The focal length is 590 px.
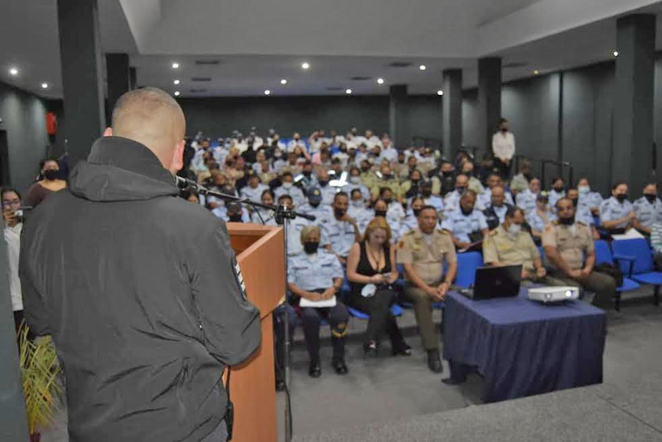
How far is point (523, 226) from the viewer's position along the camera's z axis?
678 cm

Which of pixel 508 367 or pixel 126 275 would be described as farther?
pixel 508 367

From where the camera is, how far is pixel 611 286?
5.82m

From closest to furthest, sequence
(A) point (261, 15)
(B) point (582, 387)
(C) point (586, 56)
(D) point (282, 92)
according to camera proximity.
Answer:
(B) point (582, 387)
(A) point (261, 15)
(C) point (586, 56)
(D) point (282, 92)

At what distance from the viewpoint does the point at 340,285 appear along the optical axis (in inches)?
207

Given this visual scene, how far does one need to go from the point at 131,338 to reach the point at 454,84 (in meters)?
14.3

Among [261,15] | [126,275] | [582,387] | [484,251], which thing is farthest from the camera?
[261,15]

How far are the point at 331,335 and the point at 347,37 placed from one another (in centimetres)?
797

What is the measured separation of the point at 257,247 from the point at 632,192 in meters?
8.53

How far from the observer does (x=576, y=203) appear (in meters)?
8.84

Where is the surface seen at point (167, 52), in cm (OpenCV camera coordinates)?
(-301, -311, 1095)

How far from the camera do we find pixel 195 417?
1.32 metres

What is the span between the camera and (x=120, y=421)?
127 cm

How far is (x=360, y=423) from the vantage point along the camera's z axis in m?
4.00

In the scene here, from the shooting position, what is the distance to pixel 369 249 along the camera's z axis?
5.42m

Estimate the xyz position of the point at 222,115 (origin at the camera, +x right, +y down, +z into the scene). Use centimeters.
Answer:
(-422, -409, 2303)

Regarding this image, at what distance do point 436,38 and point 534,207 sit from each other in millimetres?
4859

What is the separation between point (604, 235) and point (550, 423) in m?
4.83

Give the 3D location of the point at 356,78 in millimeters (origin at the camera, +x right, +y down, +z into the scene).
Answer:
(717, -4041, 16859)

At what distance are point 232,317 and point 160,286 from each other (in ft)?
0.54

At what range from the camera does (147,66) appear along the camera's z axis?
521 inches

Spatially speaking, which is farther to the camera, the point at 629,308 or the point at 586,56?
the point at 586,56

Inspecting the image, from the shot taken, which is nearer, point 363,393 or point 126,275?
point 126,275
